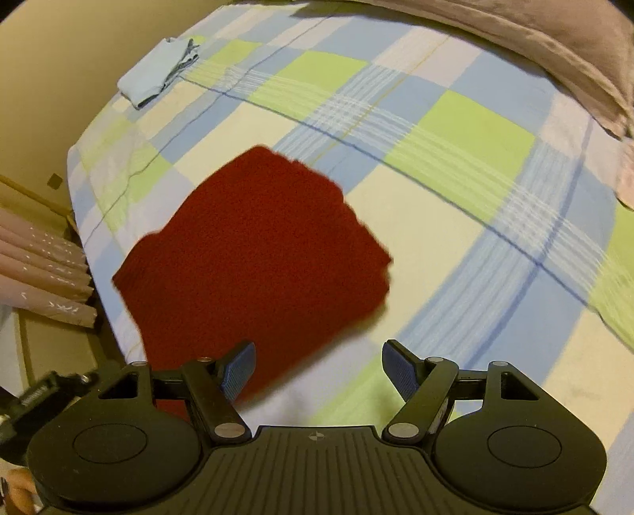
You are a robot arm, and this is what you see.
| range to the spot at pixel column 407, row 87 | 36.4 cm. |
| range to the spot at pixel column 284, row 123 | 41.0 cm. |
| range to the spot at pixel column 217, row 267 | 32.2 cm. |
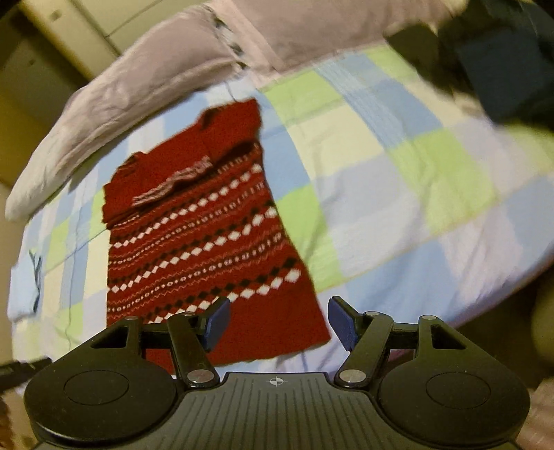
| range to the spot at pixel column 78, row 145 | 63.3 cm. |
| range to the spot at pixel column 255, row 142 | 47.0 cm. |
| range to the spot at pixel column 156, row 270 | 43.2 cm. |
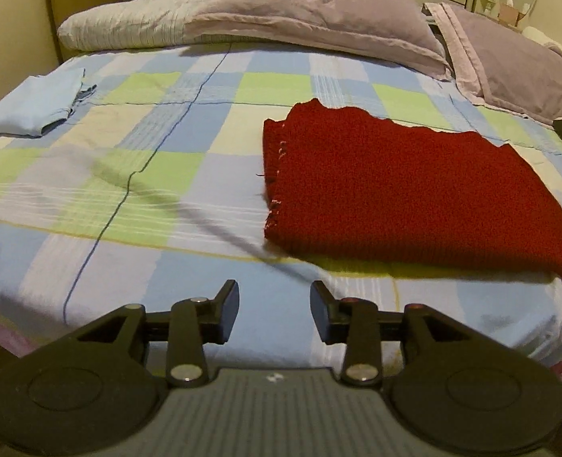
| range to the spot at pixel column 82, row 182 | 31.8 cm. |
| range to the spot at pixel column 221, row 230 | 28.5 cm. |
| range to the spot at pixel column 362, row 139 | 35.8 cm. |
